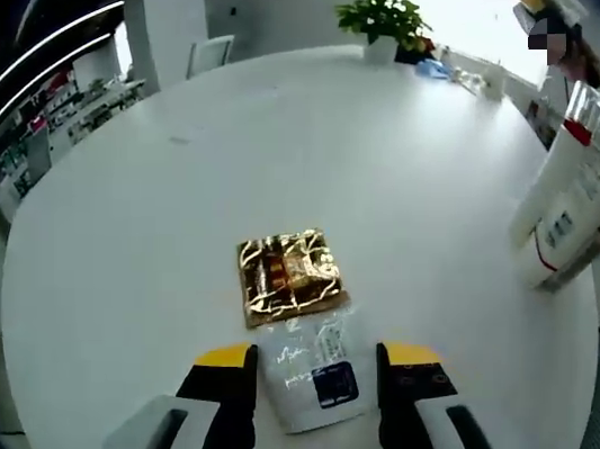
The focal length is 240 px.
**Question:** What depth does the camera see the spot at pixel (486, 198) at? Report lengths in millimeters.
**Answer:** 193

**Question:** Need to know if the spot at pixel (204, 177) is further from the camera than the spot at pixel (483, 314).
**Answer:** yes

**Question:** Estimate the camera's range to the spot at pixel (336, 198). Report lengths in millimeters.
**Answer:** 195

**Question:** Between the spot at pixel (423, 254) and the spot at pixel (450, 213), which is further from where the shot was taken?
**Answer:** spot at pixel (450, 213)

**Question:** What's the camera's distance to the spot at pixel (426, 165)? Report lengths in millimeters.
**Answer:** 227

**Question:** Find the distance between the spot at pixel (336, 198) and the spot at pixel (486, 198). Report lengths in millimeters.
**Answer:** 165

**Question:** Distance between the spot at pixel (450, 213) and the spot at pixel (483, 314) please
Report lengths in millimeters.
**Answer:** 96

